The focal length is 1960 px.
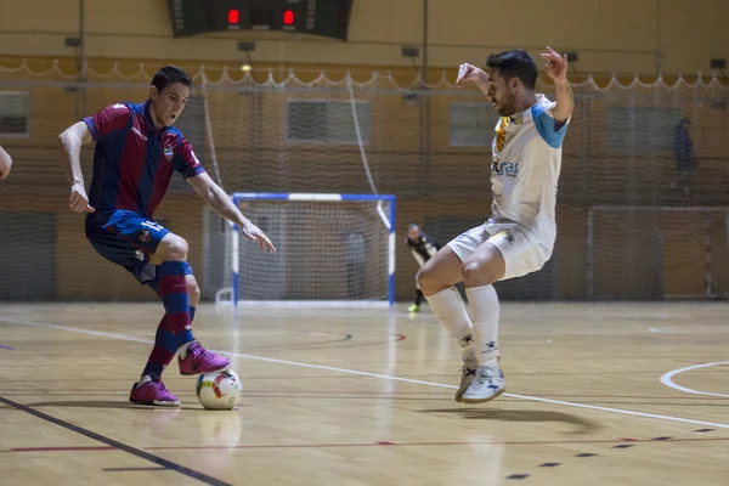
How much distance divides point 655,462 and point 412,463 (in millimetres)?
910

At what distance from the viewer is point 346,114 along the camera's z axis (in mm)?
41041

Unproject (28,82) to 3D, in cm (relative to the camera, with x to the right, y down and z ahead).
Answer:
(-658, -315, 3835)

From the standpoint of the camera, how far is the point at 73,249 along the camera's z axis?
137 feet

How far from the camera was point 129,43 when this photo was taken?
41529 millimetres

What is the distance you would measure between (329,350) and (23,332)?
5.35m

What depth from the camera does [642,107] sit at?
4096 cm

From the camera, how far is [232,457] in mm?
7411

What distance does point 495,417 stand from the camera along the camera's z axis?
9.64m

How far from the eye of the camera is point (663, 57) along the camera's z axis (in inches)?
1759

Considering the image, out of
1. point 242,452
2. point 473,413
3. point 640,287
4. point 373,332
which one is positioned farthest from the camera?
point 640,287

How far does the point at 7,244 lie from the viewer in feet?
134

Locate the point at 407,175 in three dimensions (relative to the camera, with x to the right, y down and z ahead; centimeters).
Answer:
(93, -145, 4207)

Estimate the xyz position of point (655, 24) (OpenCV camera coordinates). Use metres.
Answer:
(6.64, -4.98, 44.63)

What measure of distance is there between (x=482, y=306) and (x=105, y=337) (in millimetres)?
11419

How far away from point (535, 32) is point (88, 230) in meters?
33.8

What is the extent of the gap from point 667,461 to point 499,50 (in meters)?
36.6

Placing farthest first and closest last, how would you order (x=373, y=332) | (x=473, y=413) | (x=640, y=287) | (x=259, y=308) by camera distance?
(x=640, y=287)
(x=259, y=308)
(x=373, y=332)
(x=473, y=413)

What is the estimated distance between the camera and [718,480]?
21.8ft

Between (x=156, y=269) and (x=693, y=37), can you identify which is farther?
(x=693, y=37)

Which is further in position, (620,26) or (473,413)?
(620,26)

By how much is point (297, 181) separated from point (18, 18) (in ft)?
22.2

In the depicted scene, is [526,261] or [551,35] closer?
[526,261]
